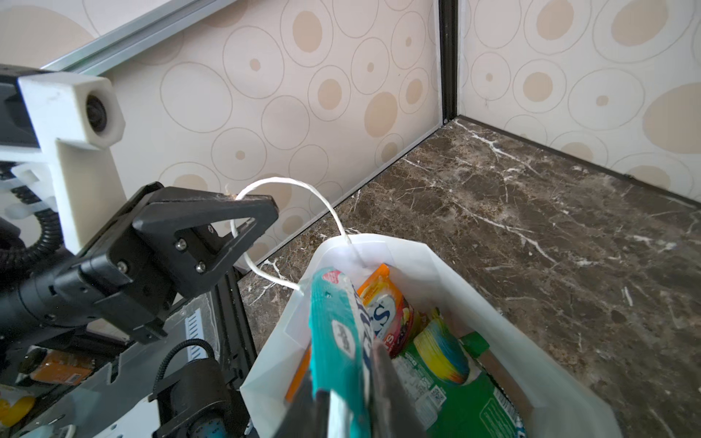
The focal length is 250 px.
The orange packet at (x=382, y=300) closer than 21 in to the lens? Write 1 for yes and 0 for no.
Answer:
1
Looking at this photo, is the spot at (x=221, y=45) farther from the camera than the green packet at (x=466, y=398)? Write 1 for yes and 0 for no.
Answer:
1
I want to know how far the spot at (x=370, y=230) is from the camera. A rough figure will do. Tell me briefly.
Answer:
Approximately 21 in.
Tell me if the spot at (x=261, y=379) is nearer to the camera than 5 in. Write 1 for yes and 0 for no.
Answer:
0
